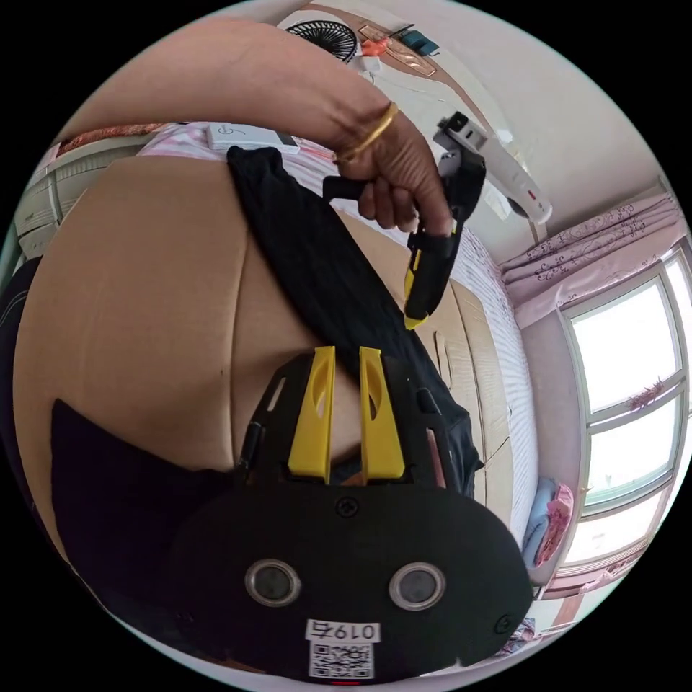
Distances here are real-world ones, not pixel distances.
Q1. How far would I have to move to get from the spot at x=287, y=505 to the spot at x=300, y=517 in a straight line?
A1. Around 0.5 centimetres.

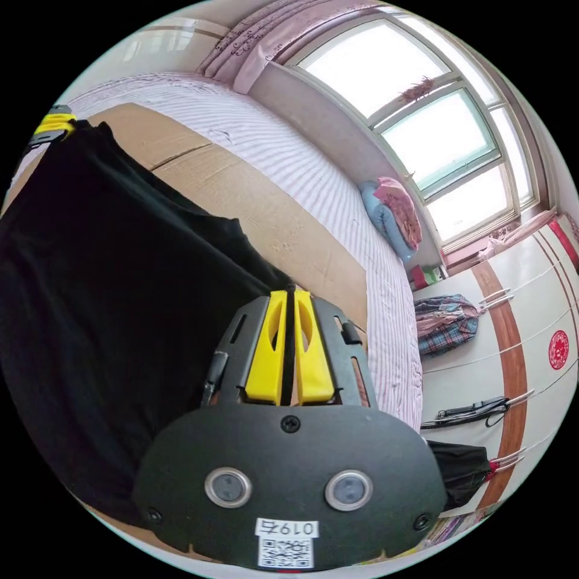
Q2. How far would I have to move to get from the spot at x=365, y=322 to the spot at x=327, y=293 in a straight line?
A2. Around 19.6 centimetres.

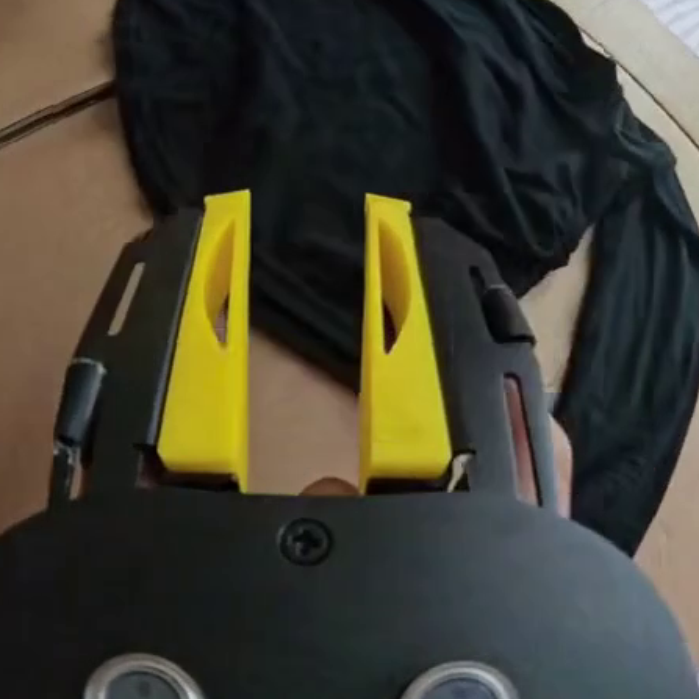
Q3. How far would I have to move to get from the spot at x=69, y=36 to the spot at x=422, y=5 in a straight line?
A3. Around 35.4 centimetres.

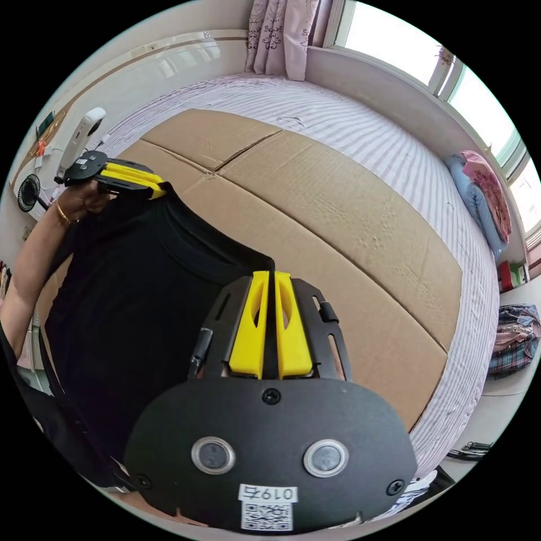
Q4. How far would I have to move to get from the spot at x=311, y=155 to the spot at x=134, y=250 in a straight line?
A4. Around 45.7 centimetres.

